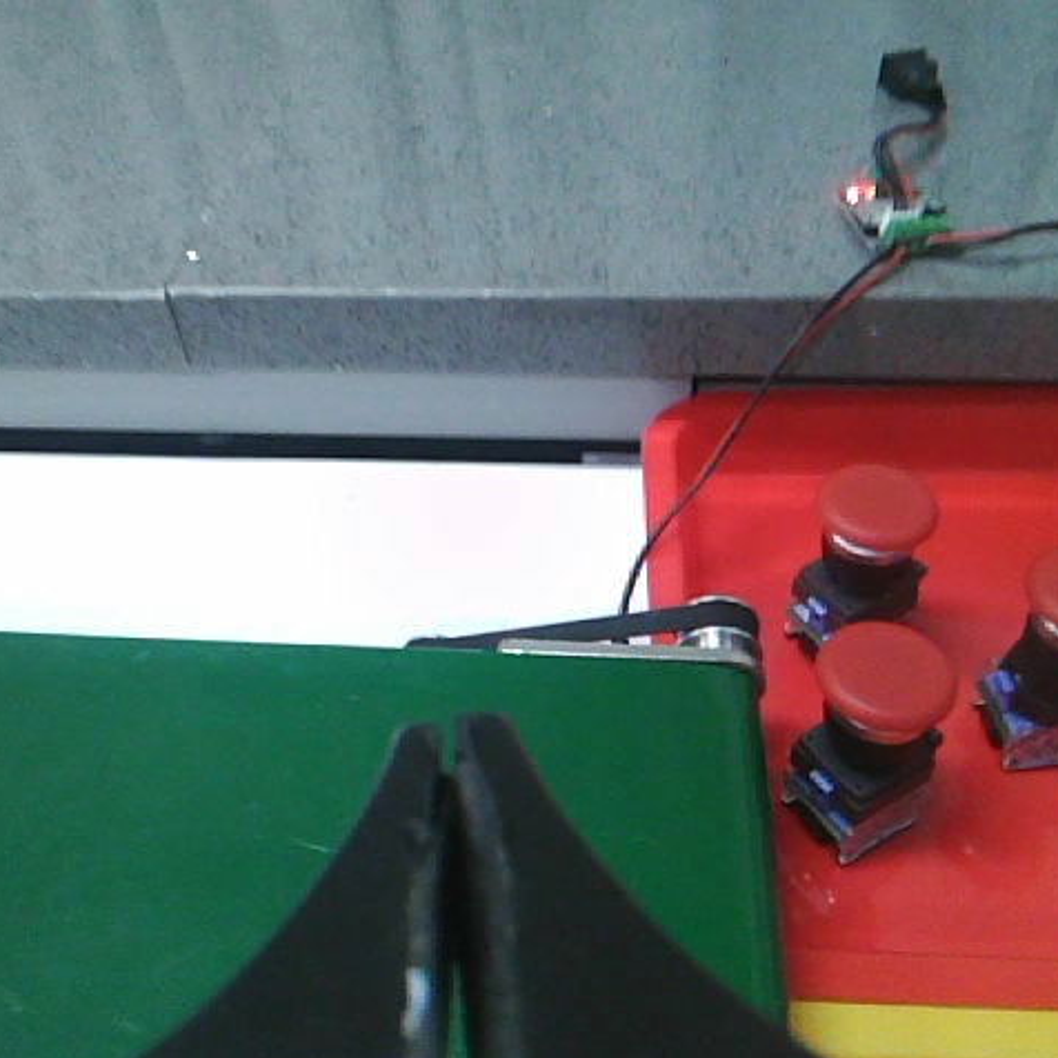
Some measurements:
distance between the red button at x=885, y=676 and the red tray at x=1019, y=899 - 3.6 in
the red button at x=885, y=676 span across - 1.4 in
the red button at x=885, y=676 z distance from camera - 12.2 in
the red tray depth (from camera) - 13.2 in
